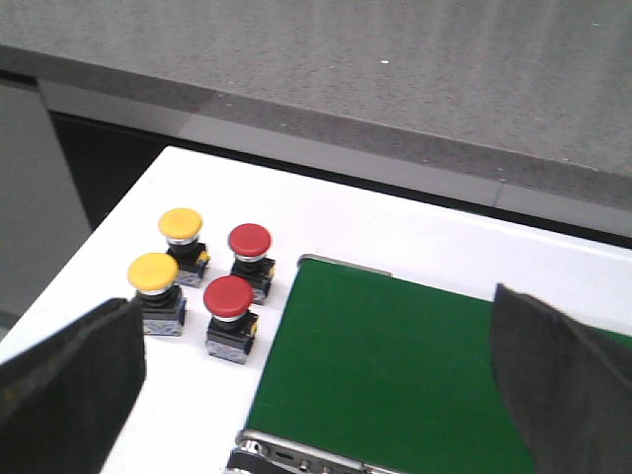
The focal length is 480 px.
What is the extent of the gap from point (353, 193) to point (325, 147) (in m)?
0.06

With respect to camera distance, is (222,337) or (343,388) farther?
(222,337)

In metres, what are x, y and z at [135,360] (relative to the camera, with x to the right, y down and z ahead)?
(-0.035, 0.028, 0.094)

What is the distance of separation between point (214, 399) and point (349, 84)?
0.38 meters

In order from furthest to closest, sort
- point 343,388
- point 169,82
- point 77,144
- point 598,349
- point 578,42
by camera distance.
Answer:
point 578,42, point 77,144, point 169,82, point 343,388, point 598,349

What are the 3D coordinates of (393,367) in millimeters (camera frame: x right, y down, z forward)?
(55, 109, 346)

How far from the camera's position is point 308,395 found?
32.6 cm

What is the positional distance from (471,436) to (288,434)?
118mm

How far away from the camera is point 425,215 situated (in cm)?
56.5

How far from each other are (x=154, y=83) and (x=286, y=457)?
43.9 centimetres

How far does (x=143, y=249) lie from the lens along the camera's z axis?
49.4cm

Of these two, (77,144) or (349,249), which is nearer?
(349,249)

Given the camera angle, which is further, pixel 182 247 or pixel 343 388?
pixel 182 247

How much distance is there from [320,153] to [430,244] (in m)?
0.17

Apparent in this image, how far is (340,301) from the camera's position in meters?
0.38

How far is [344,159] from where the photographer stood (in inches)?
22.80

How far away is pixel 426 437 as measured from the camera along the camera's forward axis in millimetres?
312

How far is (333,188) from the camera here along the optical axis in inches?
23.19

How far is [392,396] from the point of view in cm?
33.0

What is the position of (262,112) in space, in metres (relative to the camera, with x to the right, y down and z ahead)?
(-0.063, -0.118, 0.557)

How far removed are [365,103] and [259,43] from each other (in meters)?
0.19

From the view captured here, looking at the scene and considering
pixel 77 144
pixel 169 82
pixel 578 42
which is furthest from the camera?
pixel 578 42

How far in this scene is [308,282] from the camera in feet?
1.29
